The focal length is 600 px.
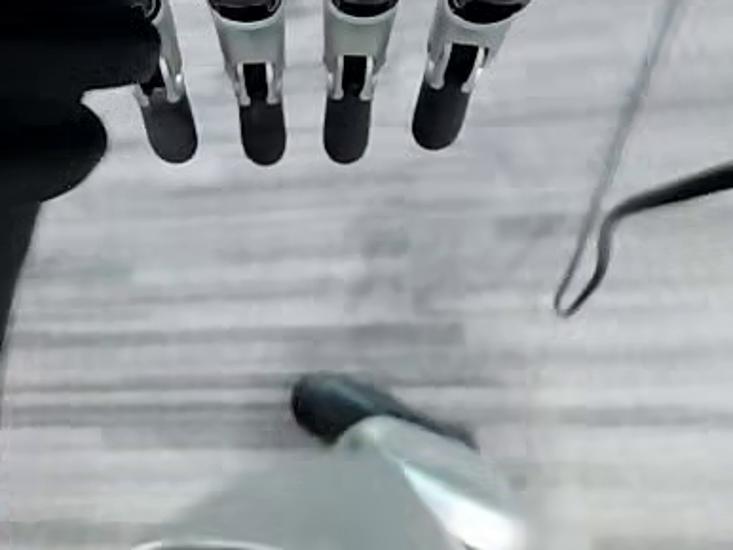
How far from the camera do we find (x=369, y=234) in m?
0.638

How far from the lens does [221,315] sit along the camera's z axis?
0.649 meters

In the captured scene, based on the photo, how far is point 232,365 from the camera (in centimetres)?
64.5

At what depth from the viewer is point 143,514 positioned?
0.646 meters

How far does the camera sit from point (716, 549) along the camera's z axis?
0.581 metres

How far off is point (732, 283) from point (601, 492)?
228 mm

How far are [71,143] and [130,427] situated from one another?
0.661m

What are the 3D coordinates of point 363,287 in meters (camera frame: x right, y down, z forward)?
(-0.004, 0.013, 0.636)

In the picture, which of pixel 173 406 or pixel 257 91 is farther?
pixel 173 406

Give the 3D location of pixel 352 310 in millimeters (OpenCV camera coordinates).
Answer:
(-16, 37, 636)

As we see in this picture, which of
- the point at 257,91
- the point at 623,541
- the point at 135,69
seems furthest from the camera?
the point at 623,541

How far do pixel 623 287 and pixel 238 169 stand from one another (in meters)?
0.412

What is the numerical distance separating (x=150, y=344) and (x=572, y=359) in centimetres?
44.1

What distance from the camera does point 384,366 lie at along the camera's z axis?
62.9cm

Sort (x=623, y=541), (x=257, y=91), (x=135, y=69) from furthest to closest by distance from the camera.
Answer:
(x=623, y=541)
(x=257, y=91)
(x=135, y=69)

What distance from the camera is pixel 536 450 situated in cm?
60.4

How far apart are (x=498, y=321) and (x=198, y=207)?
1.131 feet

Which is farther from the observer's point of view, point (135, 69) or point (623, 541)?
point (623, 541)

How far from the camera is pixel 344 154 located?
0.195m

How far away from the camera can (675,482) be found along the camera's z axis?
0.587m

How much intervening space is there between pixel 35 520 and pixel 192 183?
0.419 meters

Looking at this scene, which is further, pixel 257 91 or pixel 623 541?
pixel 623 541

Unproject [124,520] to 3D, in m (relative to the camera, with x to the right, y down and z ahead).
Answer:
(-0.264, 0.268, 0.648)
